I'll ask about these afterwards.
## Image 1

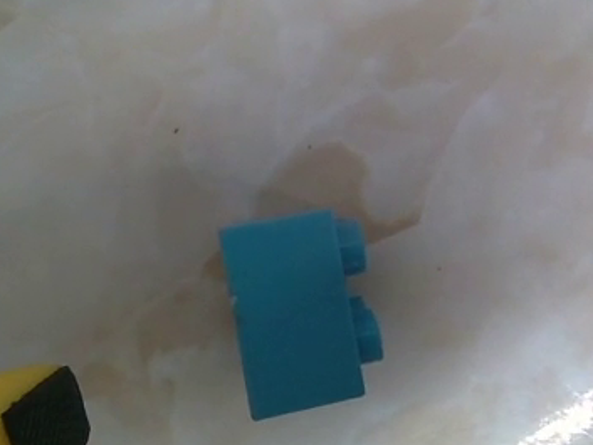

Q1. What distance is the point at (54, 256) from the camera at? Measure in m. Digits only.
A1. 0.141

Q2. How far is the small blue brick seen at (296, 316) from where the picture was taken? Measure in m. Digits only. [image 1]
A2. 0.110

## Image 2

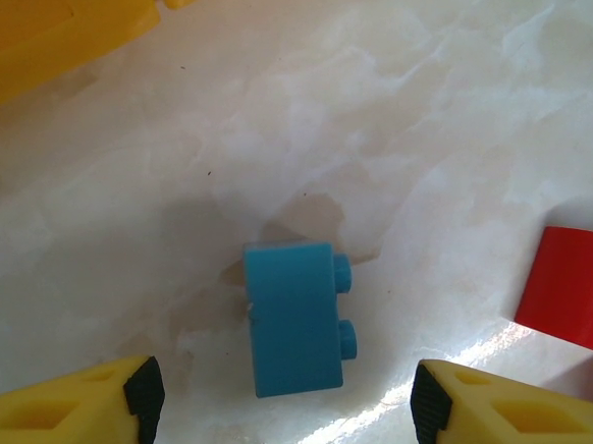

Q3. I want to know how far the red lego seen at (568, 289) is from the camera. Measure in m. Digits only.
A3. 0.116

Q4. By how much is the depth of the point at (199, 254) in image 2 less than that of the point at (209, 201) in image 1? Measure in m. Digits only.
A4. 0.028

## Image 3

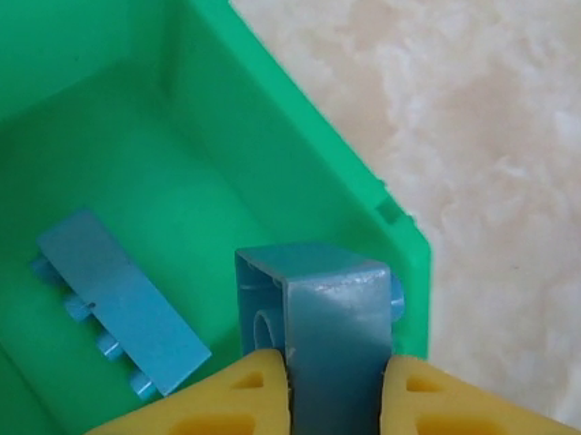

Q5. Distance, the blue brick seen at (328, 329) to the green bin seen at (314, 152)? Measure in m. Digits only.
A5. 0.079

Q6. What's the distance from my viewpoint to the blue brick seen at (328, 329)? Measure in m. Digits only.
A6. 0.085

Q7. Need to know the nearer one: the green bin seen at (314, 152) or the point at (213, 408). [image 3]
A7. point at (213, 408)

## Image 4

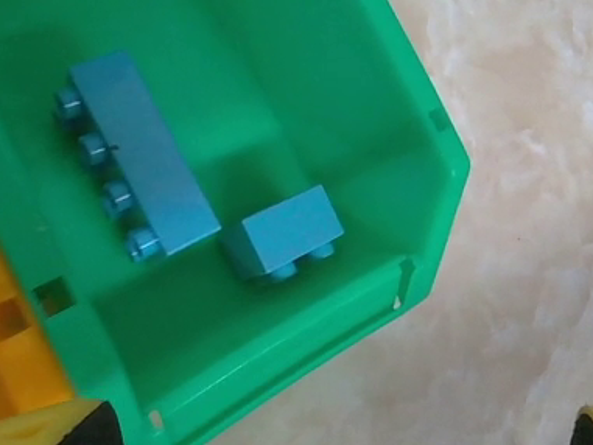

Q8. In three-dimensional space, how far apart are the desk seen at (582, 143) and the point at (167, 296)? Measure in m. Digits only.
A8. 0.228

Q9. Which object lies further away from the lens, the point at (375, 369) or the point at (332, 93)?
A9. point at (375, 369)

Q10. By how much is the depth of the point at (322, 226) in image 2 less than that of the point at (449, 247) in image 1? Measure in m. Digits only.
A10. 0.025

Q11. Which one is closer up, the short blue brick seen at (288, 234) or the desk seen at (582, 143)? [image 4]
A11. short blue brick

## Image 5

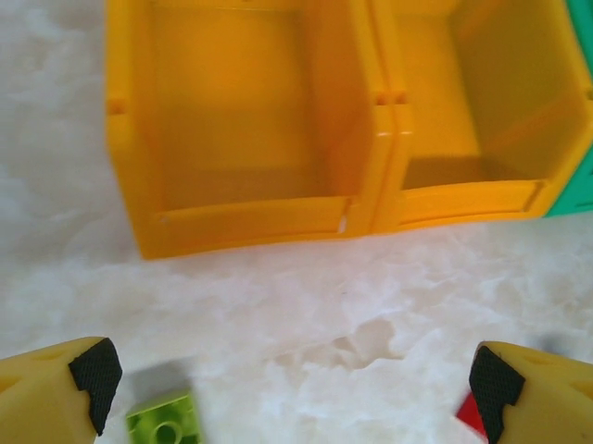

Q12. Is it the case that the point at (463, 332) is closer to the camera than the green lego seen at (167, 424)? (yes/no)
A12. no

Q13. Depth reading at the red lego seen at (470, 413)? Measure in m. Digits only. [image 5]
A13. 0.220

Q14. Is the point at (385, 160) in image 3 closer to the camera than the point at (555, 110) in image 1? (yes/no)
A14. no

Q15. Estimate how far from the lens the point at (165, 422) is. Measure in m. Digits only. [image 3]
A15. 0.071

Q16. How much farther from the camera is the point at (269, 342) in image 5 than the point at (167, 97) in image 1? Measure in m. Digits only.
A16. 0.071

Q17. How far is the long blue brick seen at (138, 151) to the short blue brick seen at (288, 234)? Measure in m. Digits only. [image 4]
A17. 0.054

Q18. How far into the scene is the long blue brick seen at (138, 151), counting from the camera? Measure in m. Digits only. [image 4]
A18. 0.189

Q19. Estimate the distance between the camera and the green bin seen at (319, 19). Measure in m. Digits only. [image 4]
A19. 0.196

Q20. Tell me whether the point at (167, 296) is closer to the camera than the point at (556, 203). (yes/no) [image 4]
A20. yes

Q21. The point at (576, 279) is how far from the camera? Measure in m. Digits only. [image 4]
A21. 0.294

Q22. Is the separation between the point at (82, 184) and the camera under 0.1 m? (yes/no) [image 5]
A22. no

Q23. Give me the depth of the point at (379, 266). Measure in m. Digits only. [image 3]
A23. 0.087

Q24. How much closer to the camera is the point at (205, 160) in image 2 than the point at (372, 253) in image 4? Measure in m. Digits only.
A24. 0.098

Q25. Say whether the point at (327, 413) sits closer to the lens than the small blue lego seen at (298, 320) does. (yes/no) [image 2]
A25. no

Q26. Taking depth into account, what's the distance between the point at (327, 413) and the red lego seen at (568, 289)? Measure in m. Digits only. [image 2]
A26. 0.078

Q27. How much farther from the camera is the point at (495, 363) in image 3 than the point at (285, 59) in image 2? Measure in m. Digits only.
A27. 0.121

